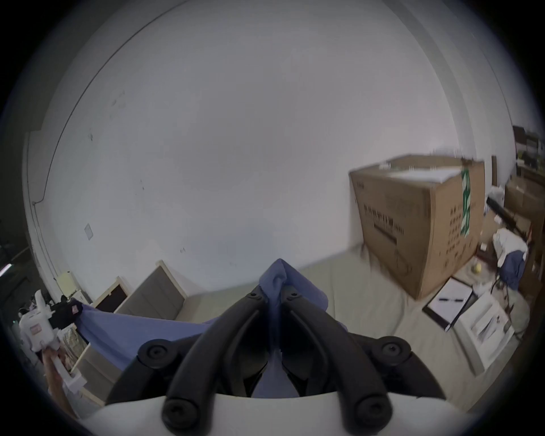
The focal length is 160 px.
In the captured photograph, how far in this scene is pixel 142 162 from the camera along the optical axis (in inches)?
34.45

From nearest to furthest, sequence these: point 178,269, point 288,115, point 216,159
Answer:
point 288,115 → point 216,159 → point 178,269

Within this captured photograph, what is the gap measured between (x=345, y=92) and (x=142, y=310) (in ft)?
6.202

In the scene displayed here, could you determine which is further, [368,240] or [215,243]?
[215,243]

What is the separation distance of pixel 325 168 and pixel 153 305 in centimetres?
145.7

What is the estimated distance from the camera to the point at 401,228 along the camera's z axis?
1.723 ft

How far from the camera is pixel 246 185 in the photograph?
3.059 ft

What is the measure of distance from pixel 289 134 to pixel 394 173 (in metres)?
0.594

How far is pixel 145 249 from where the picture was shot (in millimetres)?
1080

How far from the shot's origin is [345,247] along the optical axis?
40.91 inches

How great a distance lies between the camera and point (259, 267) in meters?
1.089

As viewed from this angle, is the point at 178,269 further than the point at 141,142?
Yes

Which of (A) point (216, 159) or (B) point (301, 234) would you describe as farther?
(B) point (301, 234)

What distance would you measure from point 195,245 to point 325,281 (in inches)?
35.00

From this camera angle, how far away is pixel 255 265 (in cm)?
108.6

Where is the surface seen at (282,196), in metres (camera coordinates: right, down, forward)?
(0.059, -0.129, 0.950)

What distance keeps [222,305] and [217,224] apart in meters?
0.546

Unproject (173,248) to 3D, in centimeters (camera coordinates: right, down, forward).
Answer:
(-74.6, 22.9, 106.8)

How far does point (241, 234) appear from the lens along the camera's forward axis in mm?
1023

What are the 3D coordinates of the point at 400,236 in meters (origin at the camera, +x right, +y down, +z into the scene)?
(0.543, 0.077, 0.542)

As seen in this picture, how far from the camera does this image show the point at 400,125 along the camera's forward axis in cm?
75.2

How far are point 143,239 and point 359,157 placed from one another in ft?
5.565

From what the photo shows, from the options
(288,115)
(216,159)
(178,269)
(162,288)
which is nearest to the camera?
(288,115)
